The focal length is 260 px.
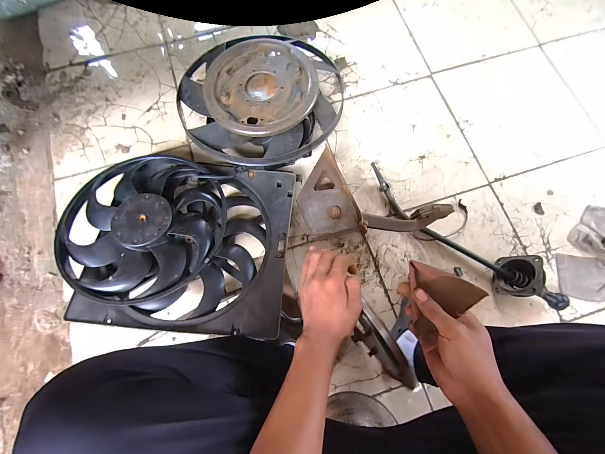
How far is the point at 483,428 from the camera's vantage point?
278 mm

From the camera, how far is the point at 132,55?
30.88 inches

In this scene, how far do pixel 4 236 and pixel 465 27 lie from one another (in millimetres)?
1466

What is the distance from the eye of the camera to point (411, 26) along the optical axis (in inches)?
33.17

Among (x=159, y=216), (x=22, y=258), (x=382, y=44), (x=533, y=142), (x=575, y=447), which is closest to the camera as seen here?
(x=575, y=447)

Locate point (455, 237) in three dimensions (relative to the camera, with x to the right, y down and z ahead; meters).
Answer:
(0.421, 0.029, 0.714)

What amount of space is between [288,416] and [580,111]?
1.14 m

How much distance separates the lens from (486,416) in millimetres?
275

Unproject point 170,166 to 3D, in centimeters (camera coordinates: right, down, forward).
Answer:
(-35.3, -16.2, 69.0)

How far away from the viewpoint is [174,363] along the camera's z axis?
13.17 inches

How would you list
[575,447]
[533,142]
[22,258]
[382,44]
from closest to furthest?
[575,447] → [22,258] → [533,142] → [382,44]

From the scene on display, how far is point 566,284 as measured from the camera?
2.206 feet

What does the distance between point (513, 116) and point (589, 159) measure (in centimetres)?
25.5

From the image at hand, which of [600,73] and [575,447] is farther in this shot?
[600,73]

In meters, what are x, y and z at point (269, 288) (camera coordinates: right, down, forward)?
(-0.076, 0.139, 0.588)

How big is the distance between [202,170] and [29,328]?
1.867 feet

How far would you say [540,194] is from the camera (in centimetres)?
73.4

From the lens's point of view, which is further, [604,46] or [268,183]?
[604,46]

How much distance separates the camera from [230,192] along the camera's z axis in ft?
2.40

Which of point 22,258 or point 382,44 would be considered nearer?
point 22,258

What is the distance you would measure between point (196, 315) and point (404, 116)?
0.80 meters

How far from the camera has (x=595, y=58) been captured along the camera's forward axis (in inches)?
32.53

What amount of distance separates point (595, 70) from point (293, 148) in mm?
997
